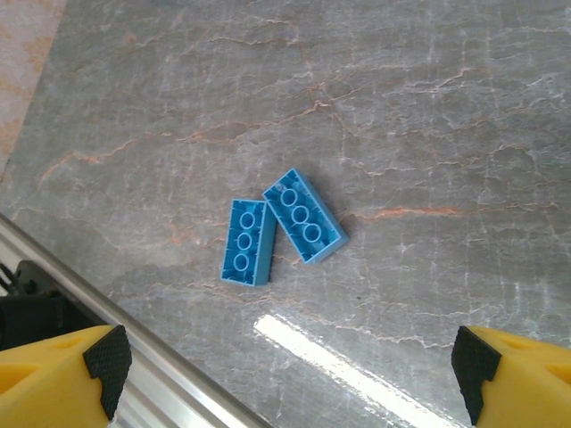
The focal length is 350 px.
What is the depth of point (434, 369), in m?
0.214
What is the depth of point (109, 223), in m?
0.374
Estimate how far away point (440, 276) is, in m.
0.221
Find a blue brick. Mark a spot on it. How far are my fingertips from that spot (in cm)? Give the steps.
Where the fingertips would meet: pixel (290, 342), depth ≈ 9.3 cm
Blue brick: pixel (310, 225), depth ≈ 24.2 cm
Forward = object depth − fingertip depth = 24.2 − 9.3 = 14.9 cm
Right of the fingertips ≈ 1.4 cm
Down from the fingertips ≈ -2.5 cm
Distance = √(forward² + right² + down²) = √(14.9² + 1.4² + (-2.5)²) = 15.2 cm
